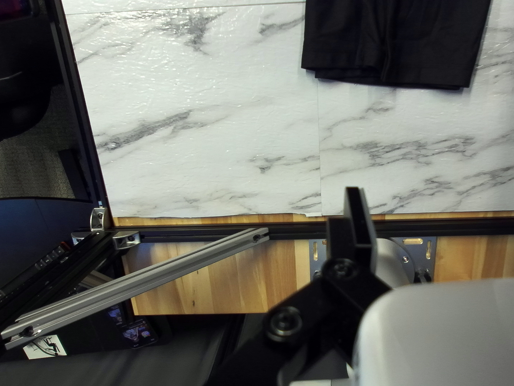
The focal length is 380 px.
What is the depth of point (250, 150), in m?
0.511
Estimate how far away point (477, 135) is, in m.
0.496
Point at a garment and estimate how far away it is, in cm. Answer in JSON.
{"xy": [402, 43], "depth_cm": 45.1}
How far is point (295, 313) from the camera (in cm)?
9.6
